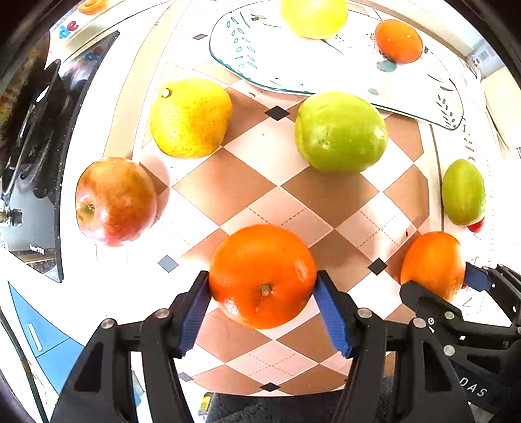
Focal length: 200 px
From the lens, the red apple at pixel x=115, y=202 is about 9.6cm away.
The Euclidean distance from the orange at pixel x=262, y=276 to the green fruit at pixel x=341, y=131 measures 8.3cm.
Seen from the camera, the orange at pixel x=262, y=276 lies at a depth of 9.3cm.
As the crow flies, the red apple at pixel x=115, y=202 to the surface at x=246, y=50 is 16.4cm.
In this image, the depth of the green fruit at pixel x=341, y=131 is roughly 9.0cm.
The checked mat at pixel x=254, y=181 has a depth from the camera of 14.1cm.
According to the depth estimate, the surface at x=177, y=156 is 11.4cm from the camera.
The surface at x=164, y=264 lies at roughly 14.2cm from the camera.
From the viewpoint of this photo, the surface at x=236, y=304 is 9.3cm away.
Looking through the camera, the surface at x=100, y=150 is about 14.5cm away.
